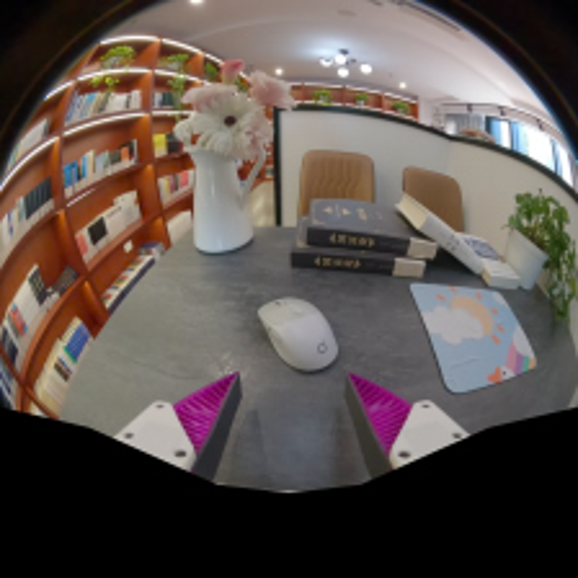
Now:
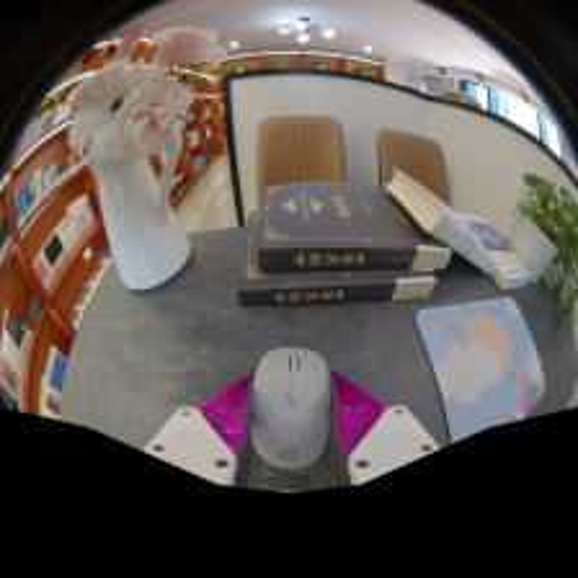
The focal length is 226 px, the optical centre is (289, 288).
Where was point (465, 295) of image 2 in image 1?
[453, 282]
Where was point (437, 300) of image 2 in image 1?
[428, 281]
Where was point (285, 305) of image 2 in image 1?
[320, 268]
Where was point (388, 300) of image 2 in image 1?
[390, 275]
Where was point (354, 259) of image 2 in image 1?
[367, 242]
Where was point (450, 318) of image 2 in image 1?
[437, 291]
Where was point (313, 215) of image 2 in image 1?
[343, 216]
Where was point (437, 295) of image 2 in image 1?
[429, 278]
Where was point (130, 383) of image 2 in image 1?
[198, 301]
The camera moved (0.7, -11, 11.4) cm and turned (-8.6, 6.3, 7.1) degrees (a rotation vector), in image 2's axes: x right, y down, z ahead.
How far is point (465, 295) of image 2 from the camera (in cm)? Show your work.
Match in image 1: (453, 282)
Lens distortion: too large to triangulate
Depth ≈ 25.5 cm
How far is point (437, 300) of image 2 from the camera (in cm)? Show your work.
Match in image 1: (428, 281)
Lens distortion: too large to triangulate
Depth ≈ 25.1 cm
